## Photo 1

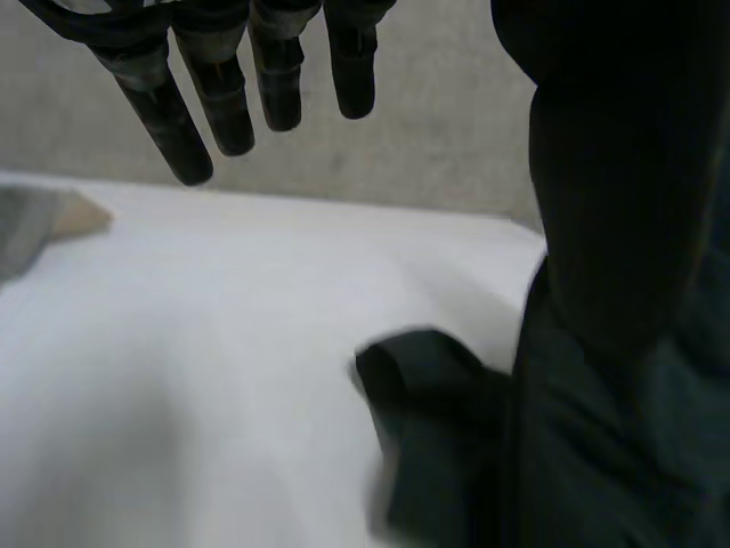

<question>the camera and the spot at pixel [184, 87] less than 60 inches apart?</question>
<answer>yes</answer>
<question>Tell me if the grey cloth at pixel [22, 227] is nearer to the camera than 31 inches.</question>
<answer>yes</answer>
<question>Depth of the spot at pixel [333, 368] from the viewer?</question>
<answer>13.2 inches</answer>
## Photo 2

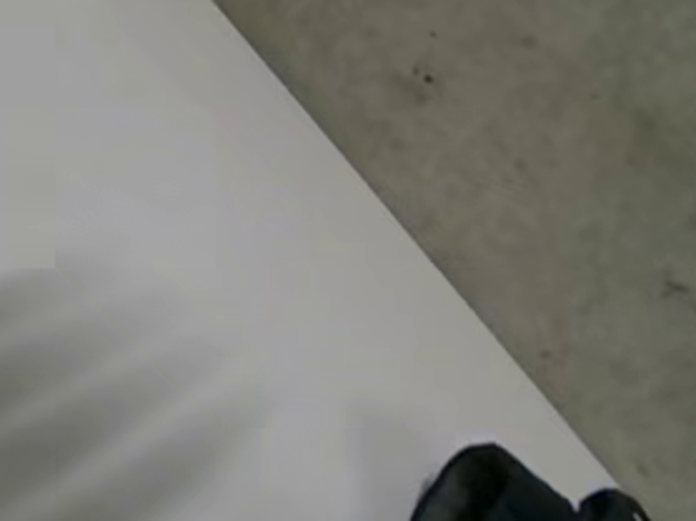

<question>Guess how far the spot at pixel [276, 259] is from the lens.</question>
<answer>18.7 inches</answer>
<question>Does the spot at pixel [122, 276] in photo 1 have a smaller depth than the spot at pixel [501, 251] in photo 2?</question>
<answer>yes</answer>
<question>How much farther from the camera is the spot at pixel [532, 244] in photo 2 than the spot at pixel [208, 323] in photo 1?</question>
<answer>12.3 inches</answer>
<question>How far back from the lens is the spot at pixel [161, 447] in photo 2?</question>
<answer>12.3 inches</answer>
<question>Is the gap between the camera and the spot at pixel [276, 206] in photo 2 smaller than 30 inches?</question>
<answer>yes</answer>
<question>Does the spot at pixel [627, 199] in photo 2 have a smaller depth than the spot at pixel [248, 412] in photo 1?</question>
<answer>no</answer>
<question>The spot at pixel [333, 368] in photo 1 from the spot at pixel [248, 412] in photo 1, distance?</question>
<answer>3.1 inches</answer>
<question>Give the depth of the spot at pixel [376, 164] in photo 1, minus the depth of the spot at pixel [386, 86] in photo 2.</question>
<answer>5.5 inches</answer>
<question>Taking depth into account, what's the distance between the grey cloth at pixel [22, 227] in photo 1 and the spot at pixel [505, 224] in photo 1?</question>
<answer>32.4 inches</answer>
